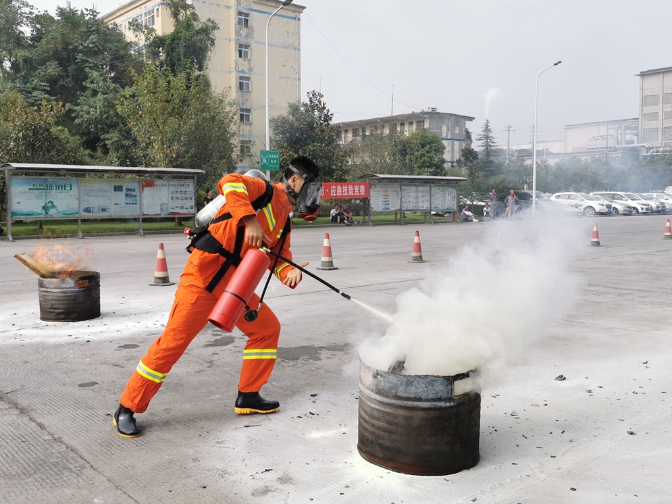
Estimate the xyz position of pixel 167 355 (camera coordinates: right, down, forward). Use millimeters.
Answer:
(-1023, 628, 3607)

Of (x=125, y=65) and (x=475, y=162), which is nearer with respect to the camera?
(x=125, y=65)

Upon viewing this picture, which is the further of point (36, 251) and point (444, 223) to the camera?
point (444, 223)

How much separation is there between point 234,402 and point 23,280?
7468mm

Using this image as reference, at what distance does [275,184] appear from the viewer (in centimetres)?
393

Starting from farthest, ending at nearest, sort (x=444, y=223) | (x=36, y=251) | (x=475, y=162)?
(x=475, y=162) → (x=444, y=223) → (x=36, y=251)

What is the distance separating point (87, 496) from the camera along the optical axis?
2.89 meters

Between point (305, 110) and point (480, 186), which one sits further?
point (480, 186)

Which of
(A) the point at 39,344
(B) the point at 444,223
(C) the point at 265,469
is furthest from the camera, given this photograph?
(B) the point at 444,223

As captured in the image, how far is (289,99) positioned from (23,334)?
145ft

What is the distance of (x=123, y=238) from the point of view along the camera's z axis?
20.3 m

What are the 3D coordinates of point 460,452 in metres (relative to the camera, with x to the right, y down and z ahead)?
(0.65, 1.05, 3.11)

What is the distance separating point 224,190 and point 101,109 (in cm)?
3150

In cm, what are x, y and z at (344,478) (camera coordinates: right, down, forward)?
(4, 117, 309)

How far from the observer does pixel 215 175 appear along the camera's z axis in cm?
2763

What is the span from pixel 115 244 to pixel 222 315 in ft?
50.5

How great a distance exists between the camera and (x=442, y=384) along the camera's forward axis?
299 centimetres

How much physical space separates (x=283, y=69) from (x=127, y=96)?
64.7ft

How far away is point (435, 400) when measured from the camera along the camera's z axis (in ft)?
9.81

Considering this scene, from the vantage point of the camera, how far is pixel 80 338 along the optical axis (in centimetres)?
608

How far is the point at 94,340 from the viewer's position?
6039 millimetres

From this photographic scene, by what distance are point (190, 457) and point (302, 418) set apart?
86cm

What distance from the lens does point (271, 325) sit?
400cm
